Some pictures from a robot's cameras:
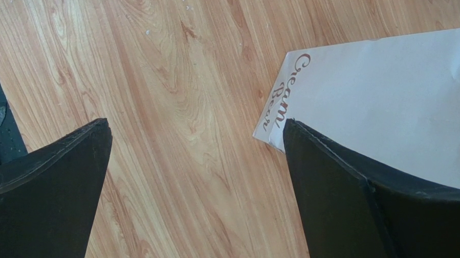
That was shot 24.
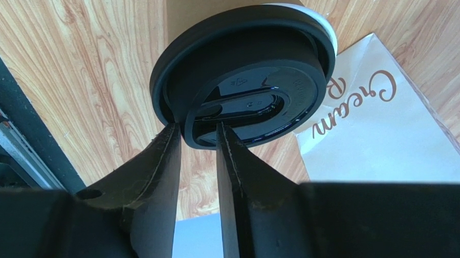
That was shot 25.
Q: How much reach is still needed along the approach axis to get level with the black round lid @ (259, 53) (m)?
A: 0.01
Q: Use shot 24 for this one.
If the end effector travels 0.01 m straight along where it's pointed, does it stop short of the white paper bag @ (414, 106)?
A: yes
